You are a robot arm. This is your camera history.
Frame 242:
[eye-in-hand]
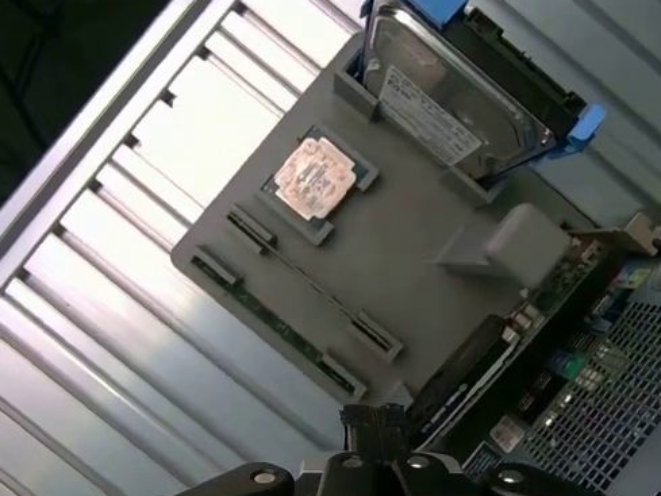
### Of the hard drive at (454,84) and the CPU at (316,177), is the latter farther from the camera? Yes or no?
yes

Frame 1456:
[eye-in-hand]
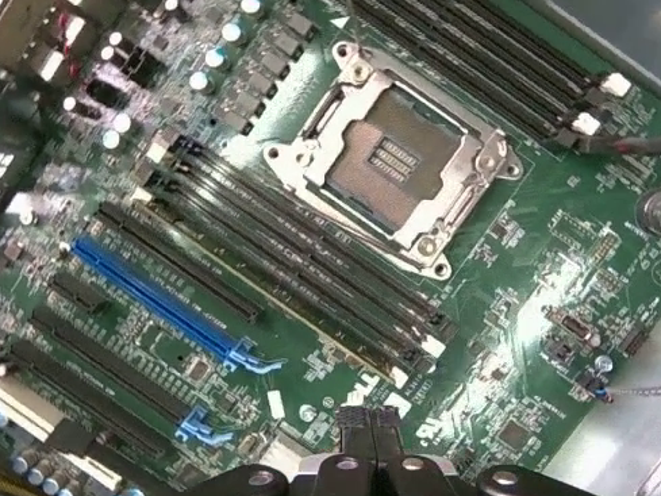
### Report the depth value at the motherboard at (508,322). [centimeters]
24.5 centimetres

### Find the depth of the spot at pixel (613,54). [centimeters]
23.0 centimetres

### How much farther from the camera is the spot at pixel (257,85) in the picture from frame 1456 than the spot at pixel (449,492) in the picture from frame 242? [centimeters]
14.7 centimetres

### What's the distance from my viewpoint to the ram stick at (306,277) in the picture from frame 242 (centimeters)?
35.0 centimetres

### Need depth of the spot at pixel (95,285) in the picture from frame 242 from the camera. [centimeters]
37.4 centimetres

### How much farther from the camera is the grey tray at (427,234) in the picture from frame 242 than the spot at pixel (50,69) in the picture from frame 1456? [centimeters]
12.2 centimetres

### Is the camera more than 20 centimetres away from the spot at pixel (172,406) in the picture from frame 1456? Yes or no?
yes

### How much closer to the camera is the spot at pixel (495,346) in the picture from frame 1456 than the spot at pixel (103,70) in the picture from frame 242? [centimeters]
90.9 centimetres

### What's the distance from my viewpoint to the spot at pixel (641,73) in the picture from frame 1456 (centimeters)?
22.9 centimetres

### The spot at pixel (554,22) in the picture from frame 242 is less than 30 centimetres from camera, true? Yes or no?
no

